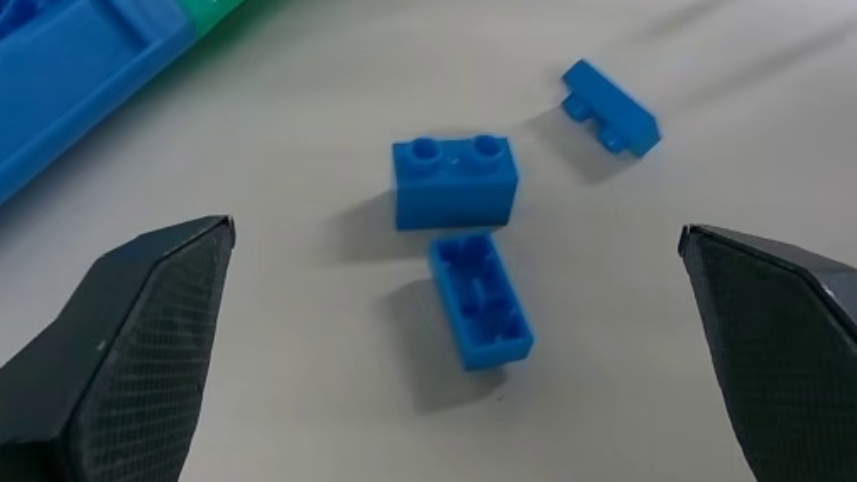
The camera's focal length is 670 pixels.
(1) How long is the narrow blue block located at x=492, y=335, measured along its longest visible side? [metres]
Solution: 0.034
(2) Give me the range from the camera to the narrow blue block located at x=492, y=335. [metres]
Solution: 0.159
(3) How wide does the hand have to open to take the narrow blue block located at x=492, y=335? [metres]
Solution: 0.017
